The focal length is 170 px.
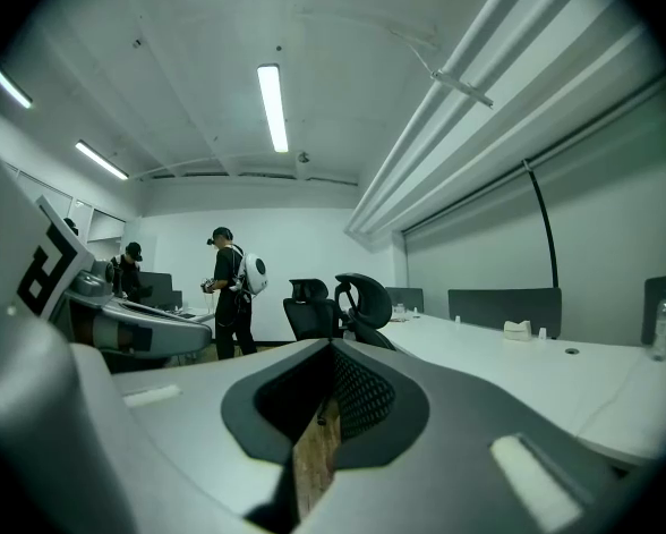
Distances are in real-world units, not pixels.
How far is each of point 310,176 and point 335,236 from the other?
1.30 meters

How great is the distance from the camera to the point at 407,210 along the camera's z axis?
5.980 ft

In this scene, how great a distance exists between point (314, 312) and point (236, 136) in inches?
107.23

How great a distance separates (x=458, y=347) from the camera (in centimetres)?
69.6

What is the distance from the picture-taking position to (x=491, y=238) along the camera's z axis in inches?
39.74

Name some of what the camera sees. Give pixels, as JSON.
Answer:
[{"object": "desk", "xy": [514, 364]}]

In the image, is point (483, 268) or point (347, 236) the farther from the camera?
point (347, 236)

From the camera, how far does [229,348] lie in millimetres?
1368

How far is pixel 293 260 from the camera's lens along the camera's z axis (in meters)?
2.77

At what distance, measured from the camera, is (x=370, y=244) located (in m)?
2.98

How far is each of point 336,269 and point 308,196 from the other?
1428 millimetres

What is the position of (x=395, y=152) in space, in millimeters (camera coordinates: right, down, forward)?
(451, -813, 1038)

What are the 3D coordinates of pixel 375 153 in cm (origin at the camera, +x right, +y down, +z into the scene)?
(67.1, -177.5, 234.1)

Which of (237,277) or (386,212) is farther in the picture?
(386,212)

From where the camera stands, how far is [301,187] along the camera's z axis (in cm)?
298.4

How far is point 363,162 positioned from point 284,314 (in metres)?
2.91

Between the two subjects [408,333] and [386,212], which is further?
[386,212]

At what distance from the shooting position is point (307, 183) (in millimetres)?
2999
